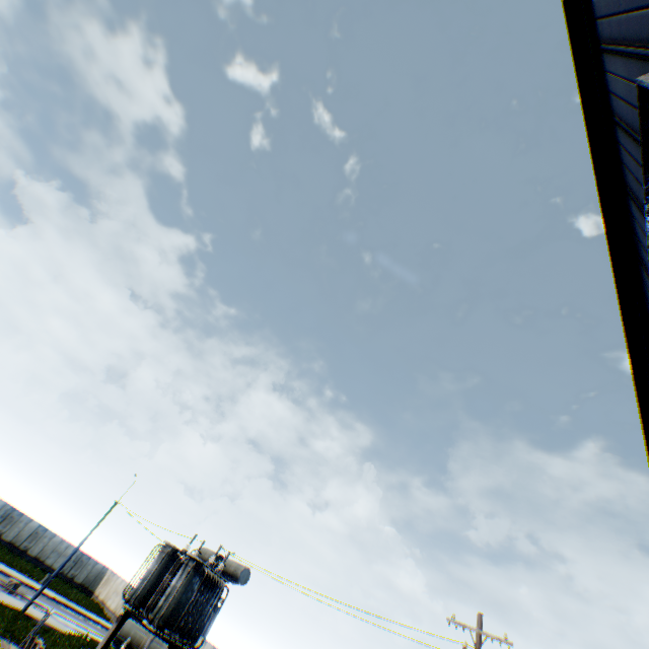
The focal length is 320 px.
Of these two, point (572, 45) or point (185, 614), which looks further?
point (185, 614)

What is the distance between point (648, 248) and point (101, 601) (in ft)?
205

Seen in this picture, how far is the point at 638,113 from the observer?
3953mm

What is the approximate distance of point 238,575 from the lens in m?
16.8

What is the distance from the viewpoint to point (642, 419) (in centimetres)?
771

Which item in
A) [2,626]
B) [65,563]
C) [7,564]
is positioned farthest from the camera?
[7,564]

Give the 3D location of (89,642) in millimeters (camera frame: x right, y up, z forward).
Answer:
(-16210, -21951, 22406)

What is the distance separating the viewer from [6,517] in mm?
39188

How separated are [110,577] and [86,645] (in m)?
31.0

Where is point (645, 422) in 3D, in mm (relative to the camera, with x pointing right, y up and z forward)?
(7603, -2318, 7688)

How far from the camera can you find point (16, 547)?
129 ft

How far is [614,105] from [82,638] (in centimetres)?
3676

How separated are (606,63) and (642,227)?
3263 mm

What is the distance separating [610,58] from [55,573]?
125 feet

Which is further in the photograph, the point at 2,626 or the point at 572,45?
the point at 2,626

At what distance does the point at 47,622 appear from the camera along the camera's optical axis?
2352cm

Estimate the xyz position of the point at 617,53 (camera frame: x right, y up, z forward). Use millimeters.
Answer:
(4888, 4532, 5422)

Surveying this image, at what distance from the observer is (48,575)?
23406 mm

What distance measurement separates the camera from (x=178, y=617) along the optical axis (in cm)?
1459

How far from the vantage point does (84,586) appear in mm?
43875

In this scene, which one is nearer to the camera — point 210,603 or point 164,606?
point 164,606

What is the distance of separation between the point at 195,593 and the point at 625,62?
21.7m

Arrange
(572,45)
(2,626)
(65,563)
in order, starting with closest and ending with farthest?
(572,45), (2,626), (65,563)
